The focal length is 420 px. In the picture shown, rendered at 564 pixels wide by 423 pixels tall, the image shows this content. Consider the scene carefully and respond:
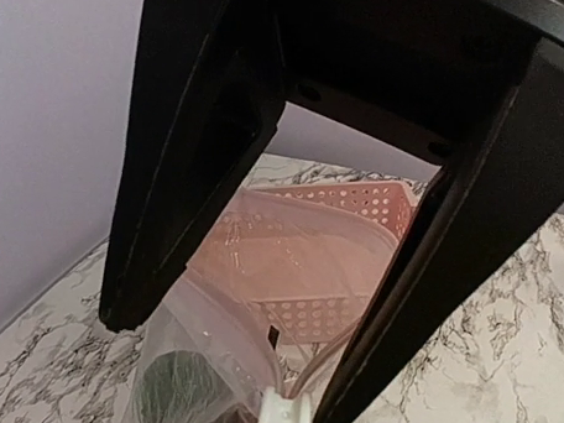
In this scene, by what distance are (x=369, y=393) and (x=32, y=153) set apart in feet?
1.92

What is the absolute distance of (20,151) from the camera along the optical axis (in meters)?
0.49

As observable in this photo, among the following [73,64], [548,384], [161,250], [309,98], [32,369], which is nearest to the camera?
[161,250]

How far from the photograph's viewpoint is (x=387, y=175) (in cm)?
73.7

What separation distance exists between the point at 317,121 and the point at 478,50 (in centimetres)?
72.6

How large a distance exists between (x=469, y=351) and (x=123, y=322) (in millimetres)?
426

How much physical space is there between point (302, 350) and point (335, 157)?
44.5 centimetres

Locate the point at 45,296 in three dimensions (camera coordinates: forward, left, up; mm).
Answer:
(531, 344, -121)

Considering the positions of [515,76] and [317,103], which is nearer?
[515,76]

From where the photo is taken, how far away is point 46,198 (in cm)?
54.6

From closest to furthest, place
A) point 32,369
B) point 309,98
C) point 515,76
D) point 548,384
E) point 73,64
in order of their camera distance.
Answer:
point 515,76, point 309,98, point 548,384, point 32,369, point 73,64

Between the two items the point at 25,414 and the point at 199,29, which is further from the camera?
the point at 25,414

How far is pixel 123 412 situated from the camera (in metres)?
0.38

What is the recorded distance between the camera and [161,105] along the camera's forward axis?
0.07 m

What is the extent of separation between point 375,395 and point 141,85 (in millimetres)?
70

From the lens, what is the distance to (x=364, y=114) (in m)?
0.11

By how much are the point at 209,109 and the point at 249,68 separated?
0.65 inches

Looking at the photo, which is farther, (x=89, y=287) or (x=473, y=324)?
(x=89, y=287)

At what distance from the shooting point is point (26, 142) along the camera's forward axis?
49.8cm

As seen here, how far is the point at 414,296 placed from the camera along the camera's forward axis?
0.208 feet

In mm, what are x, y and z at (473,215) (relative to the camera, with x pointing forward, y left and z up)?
(59, -29, 0)

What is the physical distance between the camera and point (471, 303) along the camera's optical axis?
46.4cm

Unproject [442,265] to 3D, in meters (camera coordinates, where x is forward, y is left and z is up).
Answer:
(0.062, -0.025, -0.008)
